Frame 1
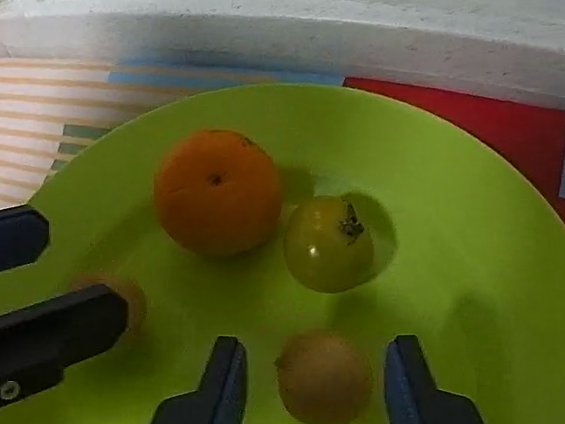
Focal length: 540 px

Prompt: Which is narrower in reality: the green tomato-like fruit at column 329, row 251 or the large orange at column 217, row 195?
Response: green tomato-like fruit

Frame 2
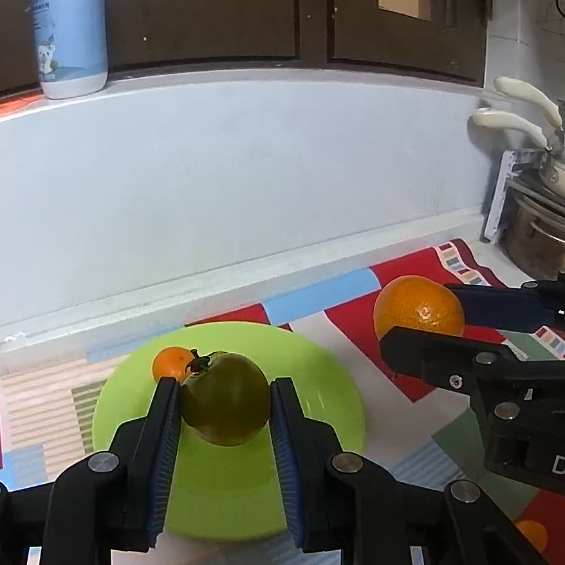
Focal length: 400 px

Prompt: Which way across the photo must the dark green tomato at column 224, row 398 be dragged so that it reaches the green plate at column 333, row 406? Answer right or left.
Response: right

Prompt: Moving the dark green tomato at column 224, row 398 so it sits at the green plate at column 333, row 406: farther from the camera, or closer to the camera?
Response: farther

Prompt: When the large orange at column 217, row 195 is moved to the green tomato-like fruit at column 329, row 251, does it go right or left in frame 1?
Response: right

